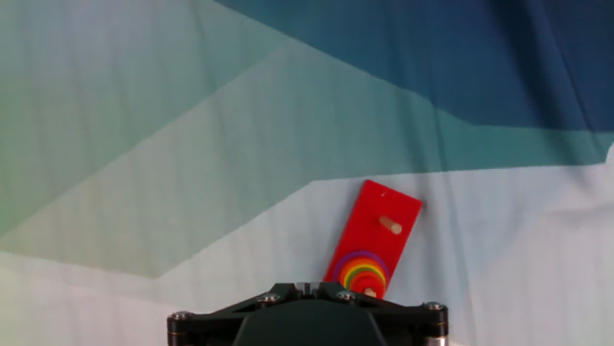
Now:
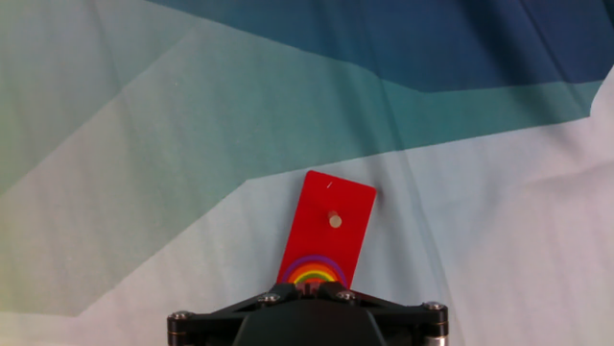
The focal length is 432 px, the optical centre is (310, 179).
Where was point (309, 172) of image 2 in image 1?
[366, 181]
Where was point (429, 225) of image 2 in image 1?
[460, 237]
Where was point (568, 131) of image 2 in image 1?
[586, 172]
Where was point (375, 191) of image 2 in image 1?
[420, 204]
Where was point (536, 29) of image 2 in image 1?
[572, 83]
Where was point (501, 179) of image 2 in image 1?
[525, 205]
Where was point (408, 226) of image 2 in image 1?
[443, 236]
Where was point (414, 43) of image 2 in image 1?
[469, 82]
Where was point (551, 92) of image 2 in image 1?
[576, 138]
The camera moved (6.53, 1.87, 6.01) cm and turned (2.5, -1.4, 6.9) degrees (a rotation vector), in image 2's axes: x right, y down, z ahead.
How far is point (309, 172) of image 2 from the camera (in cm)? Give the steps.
Match in image 1: (366, 181)
Lens distortion: small
Without the rotation = (366, 181) rotated by (-2.5, 1.4, -6.9) degrees = (378, 192)
Parallax in x = 378 - 309 = 69 px
Pixels from centre = 378 - 310 = 68 px
Depth = (focal length * move right - pixels from centre * move ahead) / parallax = (432 * 6.53 - 68 * 6.01) / 69 = (2820.96 - 408.68) / 69 = 2412.28 / 69 = 35.0 cm
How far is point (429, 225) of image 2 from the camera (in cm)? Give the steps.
Match in image 1: (460, 237)
Lens distortion: small
Without the rotation = (460, 237) rotated by (-2.5, 1.4, -6.9) degrees = (480, 237)
Parallax in x = 480 - 429 = 51 px
Pixels from centre = 480 - 310 = 170 px
Depth = (focal length * move right - pixels from centre * move ahead) / parallax = (432 * 6.53 - 170 * 6.01) / 51 = (2820.96 - 1021.7) / 51 = 1799.26 / 51 = 35.3 cm
